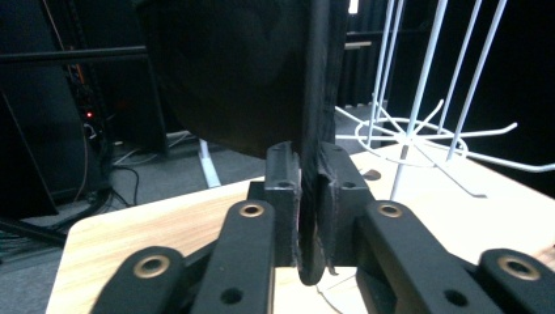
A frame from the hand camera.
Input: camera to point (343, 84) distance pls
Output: approx. 254.3 centimetres
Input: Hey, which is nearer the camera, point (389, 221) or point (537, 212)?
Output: point (389, 221)
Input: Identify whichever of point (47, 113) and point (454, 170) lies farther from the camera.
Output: point (47, 113)
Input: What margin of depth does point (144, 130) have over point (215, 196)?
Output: approx. 116.0 centimetres
